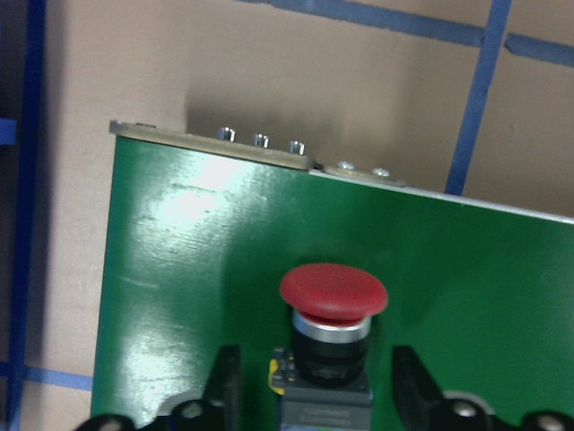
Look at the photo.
How far the fingers are from the glossy red mushroom-capped button at pixel 326,291? Use a full sentence.
Answer: The straight-line distance between the gripper tips and the glossy red mushroom-capped button at pixel 326,291 is 3.1 cm.
